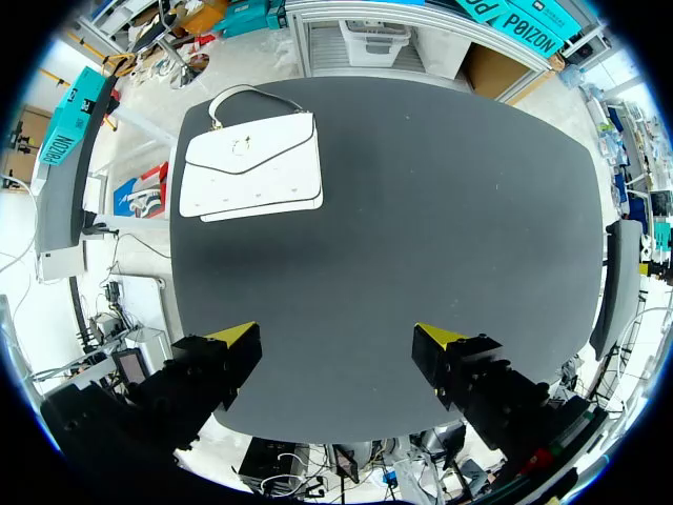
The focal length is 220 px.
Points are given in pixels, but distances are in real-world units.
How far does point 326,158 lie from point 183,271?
0.989 feet

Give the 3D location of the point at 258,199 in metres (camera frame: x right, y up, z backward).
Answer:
(-0.094, 0.061, -0.253)

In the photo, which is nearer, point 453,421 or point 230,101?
point 230,101

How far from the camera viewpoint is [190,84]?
946 millimetres

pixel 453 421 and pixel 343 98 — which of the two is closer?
pixel 343 98

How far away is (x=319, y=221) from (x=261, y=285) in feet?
0.420

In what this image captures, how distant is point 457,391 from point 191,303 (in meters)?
0.393

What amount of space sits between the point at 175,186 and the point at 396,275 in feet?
1.325

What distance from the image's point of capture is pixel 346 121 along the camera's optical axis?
0.305m

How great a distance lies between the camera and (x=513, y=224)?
31.2 cm

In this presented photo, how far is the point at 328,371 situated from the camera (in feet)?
1.061

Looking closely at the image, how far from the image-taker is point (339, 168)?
0.309m

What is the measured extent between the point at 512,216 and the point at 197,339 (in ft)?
1.508

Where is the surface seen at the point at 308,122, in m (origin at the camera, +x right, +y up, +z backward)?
(-0.035, 0.163, -0.250)

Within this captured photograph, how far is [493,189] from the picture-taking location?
30.9 cm

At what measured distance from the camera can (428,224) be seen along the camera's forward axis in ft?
1.025

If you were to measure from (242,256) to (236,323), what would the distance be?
0.111 meters

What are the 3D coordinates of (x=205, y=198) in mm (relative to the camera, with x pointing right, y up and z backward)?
(-172, 68, -252)

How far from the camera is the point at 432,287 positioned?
0.317 meters

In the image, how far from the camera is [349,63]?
2.872 ft
